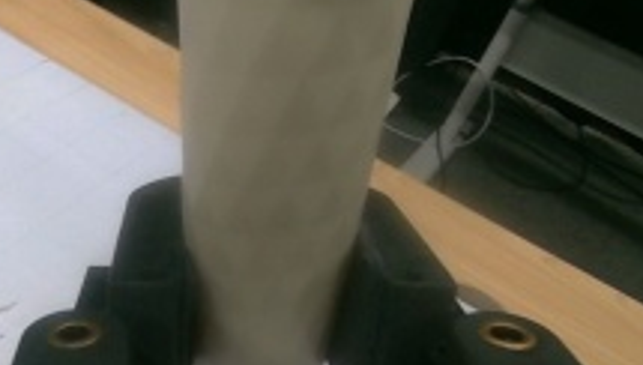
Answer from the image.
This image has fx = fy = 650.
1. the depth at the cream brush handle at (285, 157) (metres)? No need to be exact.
The cream brush handle at (285, 157) sits about 0.07 metres away.
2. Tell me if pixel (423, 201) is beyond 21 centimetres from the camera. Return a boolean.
true
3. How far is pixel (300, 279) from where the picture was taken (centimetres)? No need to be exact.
8 centimetres, roughly.
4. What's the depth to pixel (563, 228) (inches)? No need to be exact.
Pixel (563, 228) sits about 63 inches away.
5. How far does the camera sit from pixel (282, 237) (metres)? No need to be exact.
Roughly 0.08 metres.
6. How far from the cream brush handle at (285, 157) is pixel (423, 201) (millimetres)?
My estimate is 335 millimetres.
